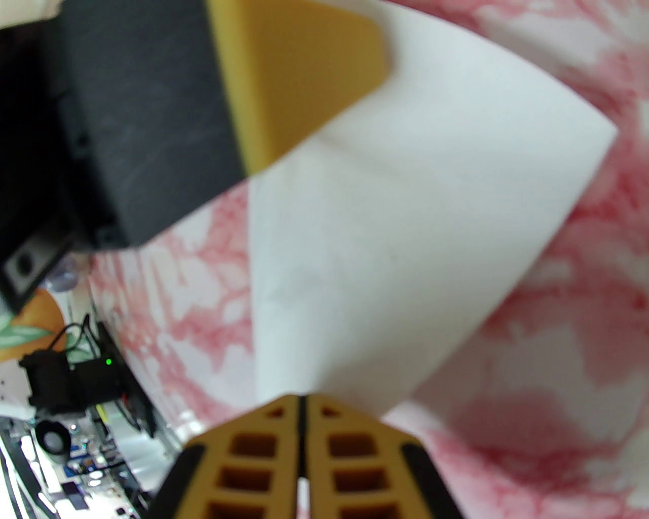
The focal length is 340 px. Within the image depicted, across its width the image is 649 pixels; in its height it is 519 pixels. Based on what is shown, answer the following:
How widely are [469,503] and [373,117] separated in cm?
13.6

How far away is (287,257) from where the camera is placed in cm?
12.6

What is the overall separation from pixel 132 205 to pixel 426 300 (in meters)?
0.078

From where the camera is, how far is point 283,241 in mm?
126

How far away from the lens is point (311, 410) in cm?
7.7

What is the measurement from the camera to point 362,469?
0.056 m

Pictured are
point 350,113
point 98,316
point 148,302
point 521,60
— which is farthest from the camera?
point 98,316

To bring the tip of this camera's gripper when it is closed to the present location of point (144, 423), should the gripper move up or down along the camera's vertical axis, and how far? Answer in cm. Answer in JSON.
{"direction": "down", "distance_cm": 16.1}

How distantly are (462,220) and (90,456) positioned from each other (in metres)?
4.552

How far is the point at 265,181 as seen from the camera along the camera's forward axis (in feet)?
0.423

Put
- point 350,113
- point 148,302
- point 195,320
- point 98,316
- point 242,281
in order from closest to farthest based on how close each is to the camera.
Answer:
1. point 350,113
2. point 242,281
3. point 195,320
4. point 148,302
5. point 98,316

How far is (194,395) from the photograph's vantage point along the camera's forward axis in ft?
0.692

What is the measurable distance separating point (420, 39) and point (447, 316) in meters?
0.079

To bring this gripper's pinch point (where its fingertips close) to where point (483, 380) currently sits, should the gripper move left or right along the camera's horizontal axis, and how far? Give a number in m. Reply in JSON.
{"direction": "right", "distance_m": 0.048}

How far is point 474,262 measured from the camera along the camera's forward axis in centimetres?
8.0

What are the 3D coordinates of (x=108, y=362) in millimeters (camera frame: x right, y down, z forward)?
(-248, 148, 350)

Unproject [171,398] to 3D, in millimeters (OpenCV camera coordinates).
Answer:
(-114, 131, 250)

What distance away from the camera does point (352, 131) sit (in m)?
0.099

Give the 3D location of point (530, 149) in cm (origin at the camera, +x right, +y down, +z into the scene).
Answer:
(5.5, -2.3, 6.5)

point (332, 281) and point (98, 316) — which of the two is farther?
point (98, 316)

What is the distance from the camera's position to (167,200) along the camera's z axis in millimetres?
60

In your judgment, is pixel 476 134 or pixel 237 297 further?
pixel 237 297

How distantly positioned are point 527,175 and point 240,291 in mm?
126

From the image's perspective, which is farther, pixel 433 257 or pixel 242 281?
pixel 242 281

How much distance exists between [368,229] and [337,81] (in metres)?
0.050

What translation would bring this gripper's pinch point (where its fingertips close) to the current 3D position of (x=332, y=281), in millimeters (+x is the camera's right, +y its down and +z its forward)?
(7, -37, 22)

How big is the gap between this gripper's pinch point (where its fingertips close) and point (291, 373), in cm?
4.2
